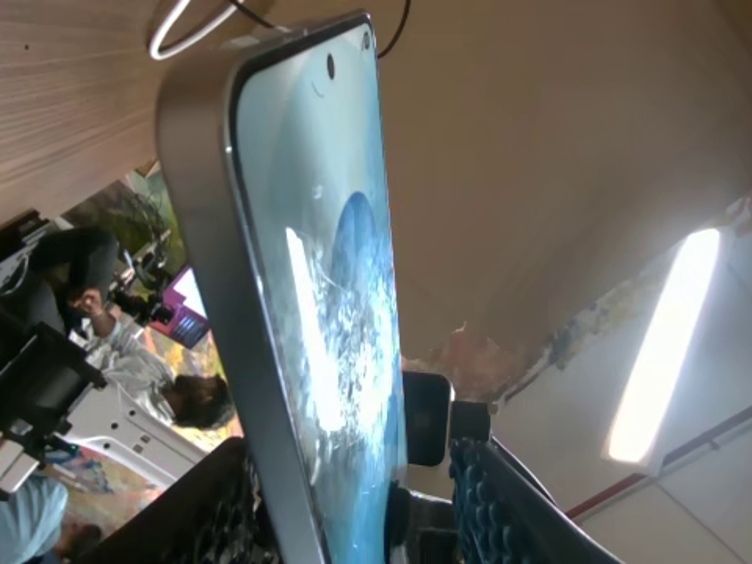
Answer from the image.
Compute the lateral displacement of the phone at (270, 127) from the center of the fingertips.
left 0.9 centimeters
